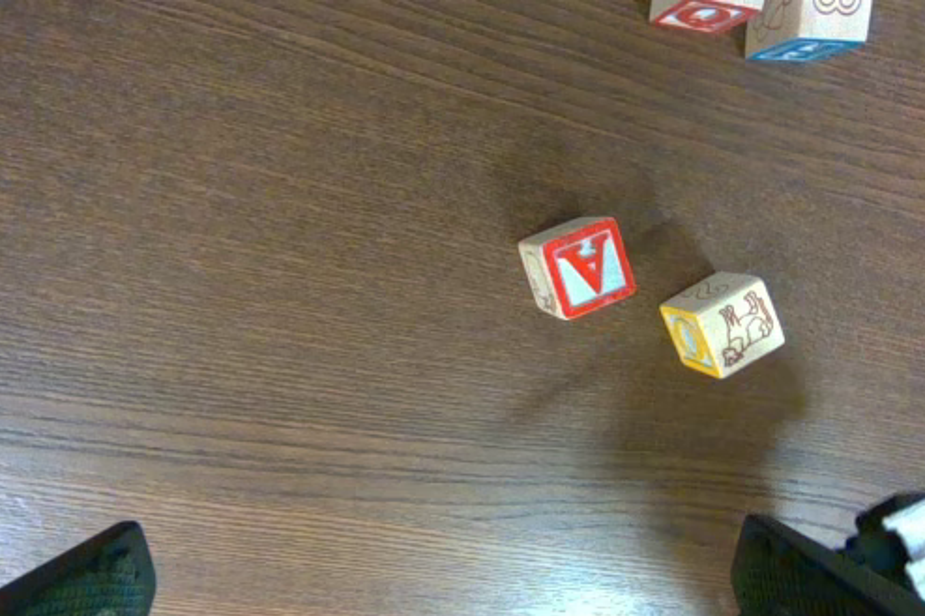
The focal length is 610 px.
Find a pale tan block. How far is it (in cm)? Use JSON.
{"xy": [721, 317], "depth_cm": 23.3}
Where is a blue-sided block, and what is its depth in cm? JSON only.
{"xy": [806, 49], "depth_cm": 23.3}
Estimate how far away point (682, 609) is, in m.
0.29
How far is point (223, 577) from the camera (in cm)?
25.2
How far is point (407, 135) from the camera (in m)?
0.23
